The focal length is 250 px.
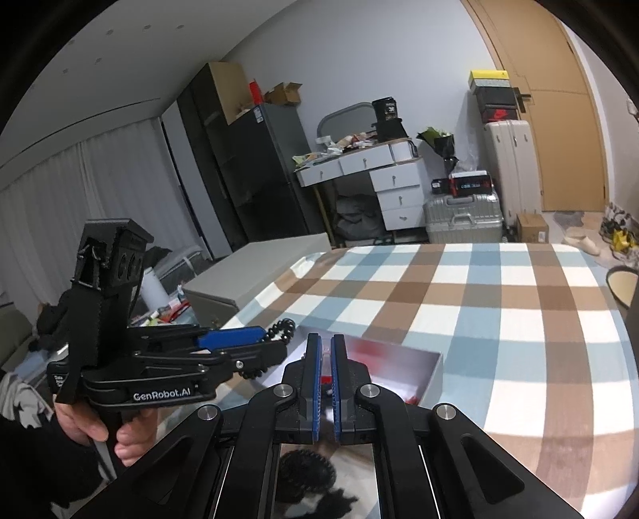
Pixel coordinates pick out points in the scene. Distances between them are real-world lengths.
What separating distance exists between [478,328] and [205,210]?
10.514 ft

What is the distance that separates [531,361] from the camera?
0.192 m

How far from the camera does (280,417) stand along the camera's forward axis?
6.9cm

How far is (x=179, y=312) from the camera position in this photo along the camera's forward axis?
91.4 cm

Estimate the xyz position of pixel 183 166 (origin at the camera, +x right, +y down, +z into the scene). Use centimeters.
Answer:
(-185.8, -143.6, 256.0)

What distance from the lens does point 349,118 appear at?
70.27 inches

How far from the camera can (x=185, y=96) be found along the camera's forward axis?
1.970 m

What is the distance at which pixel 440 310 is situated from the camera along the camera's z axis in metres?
0.336

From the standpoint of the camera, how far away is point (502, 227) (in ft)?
3.675

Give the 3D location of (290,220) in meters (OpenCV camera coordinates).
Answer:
(-0.329, -0.513, 2.160)

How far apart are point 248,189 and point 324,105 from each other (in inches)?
43.25

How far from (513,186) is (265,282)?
1480 mm

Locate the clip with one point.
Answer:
(327, 377)

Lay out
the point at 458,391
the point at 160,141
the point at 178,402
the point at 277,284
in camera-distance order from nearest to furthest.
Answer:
the point at 178,402 < the point at 458,391 < the point at 277,284 < the point at 160,141

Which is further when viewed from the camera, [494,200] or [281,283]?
[494,200]

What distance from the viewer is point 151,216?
2.709m

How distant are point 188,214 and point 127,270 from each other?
3.506 metres

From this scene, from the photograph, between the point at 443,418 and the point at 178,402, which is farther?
the point at 178,402
